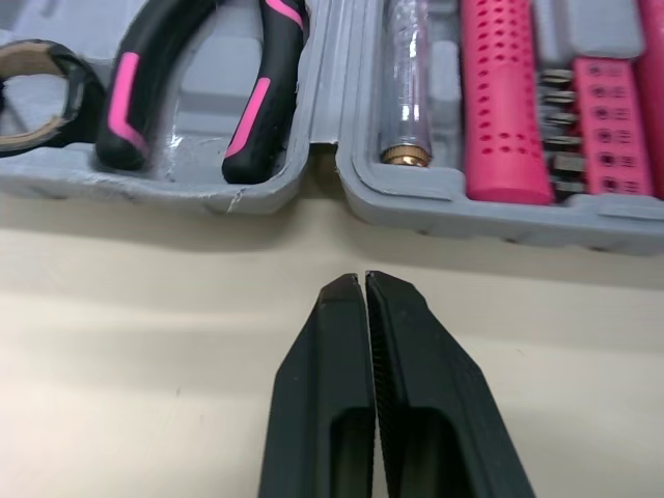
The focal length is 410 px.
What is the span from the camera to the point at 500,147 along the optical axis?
107mm

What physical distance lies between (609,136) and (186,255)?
122 millimetres

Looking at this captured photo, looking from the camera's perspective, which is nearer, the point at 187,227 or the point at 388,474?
the point at 388,474

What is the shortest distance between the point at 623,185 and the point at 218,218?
10.9 centimetres

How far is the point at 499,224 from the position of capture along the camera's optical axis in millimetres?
100

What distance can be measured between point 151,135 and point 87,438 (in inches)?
3.30

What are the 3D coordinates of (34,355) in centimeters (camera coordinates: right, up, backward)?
(-8.0, -2.8, -10.8)

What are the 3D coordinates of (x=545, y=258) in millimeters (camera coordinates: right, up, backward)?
(58, -3, -110)

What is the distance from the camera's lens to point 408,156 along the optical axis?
4.30 inches

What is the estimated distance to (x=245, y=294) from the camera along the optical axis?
4.36 inches

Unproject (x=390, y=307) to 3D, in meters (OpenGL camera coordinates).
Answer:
(0.011, -0.011, -0.075)

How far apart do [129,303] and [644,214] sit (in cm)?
13.4

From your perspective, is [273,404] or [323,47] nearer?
[273,404]

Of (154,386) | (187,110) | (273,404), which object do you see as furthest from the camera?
(187,110)

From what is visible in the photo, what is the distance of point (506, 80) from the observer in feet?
0.38

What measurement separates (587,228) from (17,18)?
18.4 centimetres

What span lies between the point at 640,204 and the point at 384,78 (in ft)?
0.24

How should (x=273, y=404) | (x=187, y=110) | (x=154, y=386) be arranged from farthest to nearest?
(x=187, y=110), (x=154, y=386), (x=273, y=404)

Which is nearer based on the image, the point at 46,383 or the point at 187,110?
the point at 46,383

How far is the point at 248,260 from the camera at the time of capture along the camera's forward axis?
0.372 feet

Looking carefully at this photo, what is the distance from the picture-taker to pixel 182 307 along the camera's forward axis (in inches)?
4.37

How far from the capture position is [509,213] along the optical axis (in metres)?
0.10

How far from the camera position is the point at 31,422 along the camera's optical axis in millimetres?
102
